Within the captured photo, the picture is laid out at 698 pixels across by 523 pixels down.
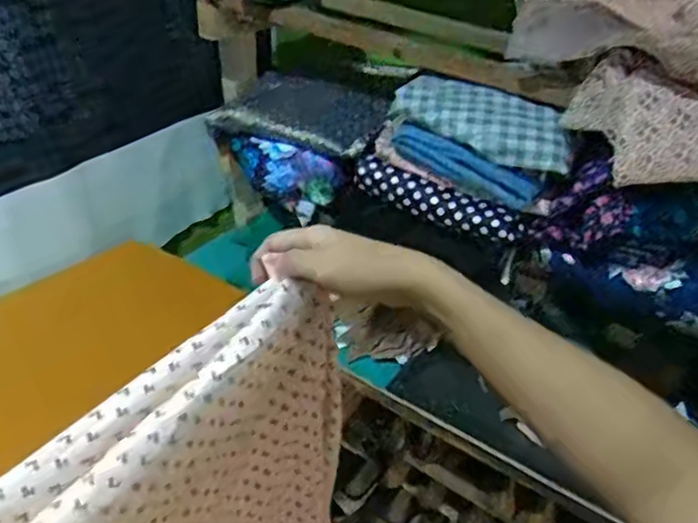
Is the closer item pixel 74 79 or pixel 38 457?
pixel 38 457

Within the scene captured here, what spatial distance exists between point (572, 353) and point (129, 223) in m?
0.972

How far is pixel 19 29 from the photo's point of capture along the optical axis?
84.6 centimetres

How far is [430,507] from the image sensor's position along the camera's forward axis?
1.302m

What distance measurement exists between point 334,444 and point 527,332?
26.8 centimetres

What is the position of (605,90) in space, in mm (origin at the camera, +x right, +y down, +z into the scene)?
(280, -187, 677)

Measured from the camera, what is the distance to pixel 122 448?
0.346 meters

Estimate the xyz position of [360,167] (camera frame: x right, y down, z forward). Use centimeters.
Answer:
(1.6, -12.8, 84.4)

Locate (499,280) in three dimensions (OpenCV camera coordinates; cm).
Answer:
(19.8, 2.5, 81.8)

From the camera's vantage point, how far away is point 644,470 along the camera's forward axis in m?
0.346

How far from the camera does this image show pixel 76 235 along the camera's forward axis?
1.000 m

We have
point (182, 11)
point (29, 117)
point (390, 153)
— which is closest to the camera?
point (390, 153)

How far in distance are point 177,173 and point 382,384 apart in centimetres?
59.3

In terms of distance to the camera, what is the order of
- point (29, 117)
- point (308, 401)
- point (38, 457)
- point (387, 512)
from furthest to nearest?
point (387, 512) > point (29, 117) > point (308, 401) > point (38, 457)

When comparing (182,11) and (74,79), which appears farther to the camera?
(182,11)

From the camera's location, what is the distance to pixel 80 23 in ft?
3.003

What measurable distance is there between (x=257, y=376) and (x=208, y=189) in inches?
36.86

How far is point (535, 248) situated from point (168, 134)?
72.8 cm

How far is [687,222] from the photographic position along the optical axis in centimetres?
70.0

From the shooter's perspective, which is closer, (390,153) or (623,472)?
(623,472)

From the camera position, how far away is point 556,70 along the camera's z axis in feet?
2.610

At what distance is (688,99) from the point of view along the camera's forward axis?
0.601 meters

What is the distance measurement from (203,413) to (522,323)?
20.5cm
